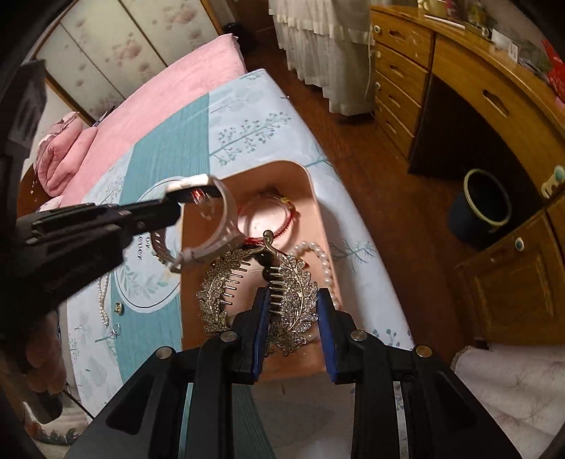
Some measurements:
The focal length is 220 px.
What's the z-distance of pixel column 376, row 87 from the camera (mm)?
752 millimetres
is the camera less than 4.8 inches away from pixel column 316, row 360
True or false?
false
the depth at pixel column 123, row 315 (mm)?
234 millimetres
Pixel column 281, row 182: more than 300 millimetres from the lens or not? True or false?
false
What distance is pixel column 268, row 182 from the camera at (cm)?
21.0 centimetres
